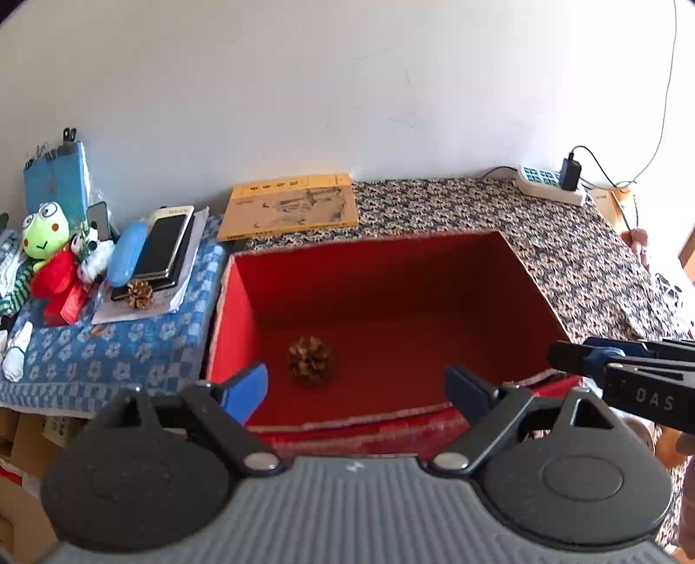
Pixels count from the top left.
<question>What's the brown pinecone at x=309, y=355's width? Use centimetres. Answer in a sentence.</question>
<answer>It's about 4.4cm across.</answer>
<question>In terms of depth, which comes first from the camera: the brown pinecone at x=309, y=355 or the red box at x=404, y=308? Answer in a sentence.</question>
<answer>The brown pinecone is nearer the lens.</answer>
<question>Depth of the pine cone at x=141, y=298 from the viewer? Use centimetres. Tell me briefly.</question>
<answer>Maybe 42.9cm.</answer>
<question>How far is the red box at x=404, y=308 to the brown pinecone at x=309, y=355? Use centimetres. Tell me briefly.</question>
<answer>Around 12.7cm.</answer>
